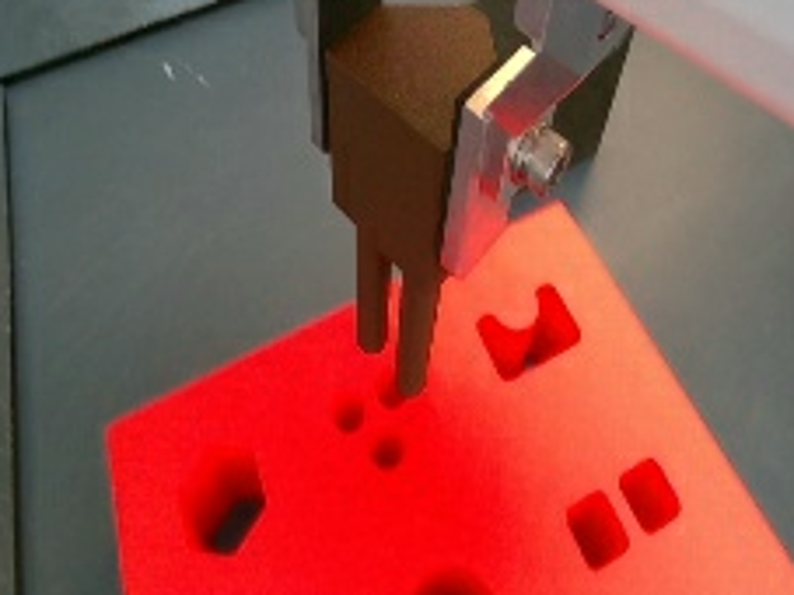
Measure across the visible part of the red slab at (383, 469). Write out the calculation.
Physical size ≈ 24.8 cm
Opposite edges: (113, 469), (729, 469)
Size in the image = 729 − 113 = 616 px
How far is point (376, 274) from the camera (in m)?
0.178
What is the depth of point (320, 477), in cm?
22.0
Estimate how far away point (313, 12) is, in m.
0.131
